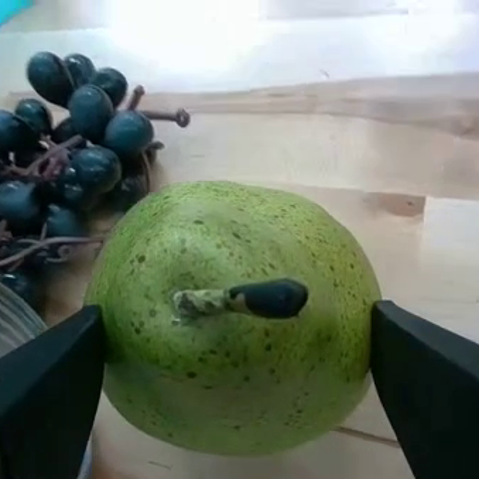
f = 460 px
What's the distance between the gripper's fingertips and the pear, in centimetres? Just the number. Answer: 3
